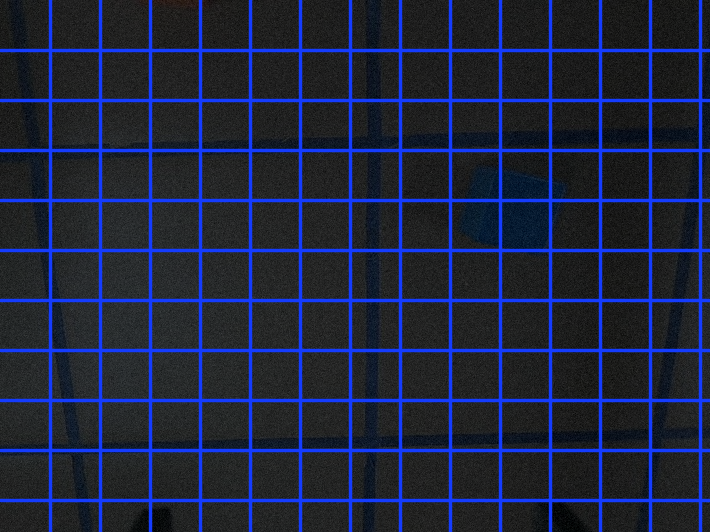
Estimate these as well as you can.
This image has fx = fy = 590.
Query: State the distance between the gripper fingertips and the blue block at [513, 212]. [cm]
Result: 28.8
